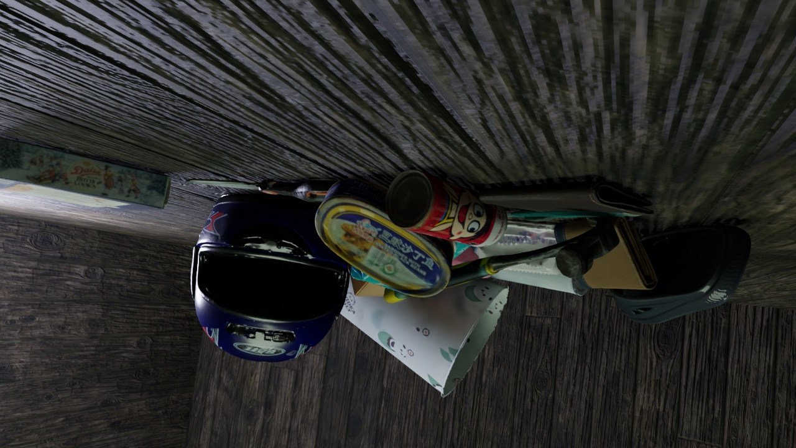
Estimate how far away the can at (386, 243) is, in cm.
57.0
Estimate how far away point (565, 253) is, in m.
0.645
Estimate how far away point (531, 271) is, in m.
0.903
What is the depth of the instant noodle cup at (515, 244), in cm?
80.4
